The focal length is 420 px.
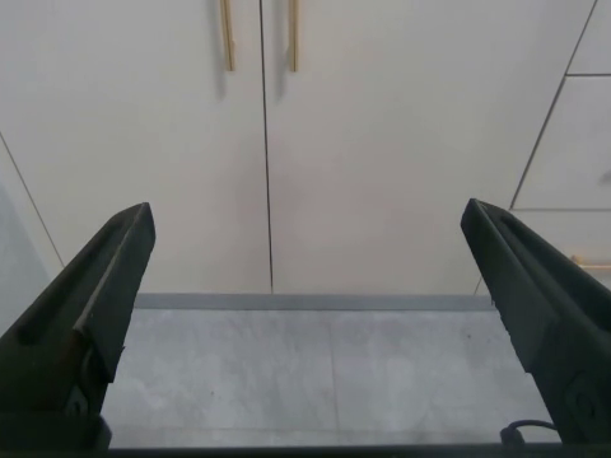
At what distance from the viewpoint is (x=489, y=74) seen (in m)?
0.585

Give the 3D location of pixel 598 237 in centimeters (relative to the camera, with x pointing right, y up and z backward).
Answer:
(56.4, -1.6, -81.4)

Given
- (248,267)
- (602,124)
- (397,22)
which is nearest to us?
(397,22)

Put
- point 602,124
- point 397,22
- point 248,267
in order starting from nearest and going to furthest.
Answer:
point 397,22 < point 602,124 < point 248,267

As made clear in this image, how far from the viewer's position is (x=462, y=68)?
0.576m

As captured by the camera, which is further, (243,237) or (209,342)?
(209,342)

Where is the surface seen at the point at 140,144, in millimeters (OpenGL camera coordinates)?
(-257, 132, -627)

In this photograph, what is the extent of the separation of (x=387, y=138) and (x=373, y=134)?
24 mm

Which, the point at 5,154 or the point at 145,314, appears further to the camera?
the point at 145,314

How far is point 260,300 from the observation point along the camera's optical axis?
3.171 feet

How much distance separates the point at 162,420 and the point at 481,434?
0.615 meters

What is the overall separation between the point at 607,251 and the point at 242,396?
79.0 centimetres

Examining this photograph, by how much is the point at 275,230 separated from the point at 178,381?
38.9cm

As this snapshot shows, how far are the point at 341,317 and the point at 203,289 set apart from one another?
333 mm

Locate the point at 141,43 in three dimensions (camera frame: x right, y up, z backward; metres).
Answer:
(-0.217, 0.246, -0.531)

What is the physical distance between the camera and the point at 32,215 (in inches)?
27.52

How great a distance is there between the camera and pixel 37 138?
0.607 meters

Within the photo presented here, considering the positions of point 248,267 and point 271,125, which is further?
point 248,267

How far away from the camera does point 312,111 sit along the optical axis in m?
0.607

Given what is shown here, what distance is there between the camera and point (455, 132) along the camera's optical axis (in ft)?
2.108

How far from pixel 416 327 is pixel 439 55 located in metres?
0.612

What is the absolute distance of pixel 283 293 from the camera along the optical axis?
877 millimetres

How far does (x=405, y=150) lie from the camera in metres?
0.659
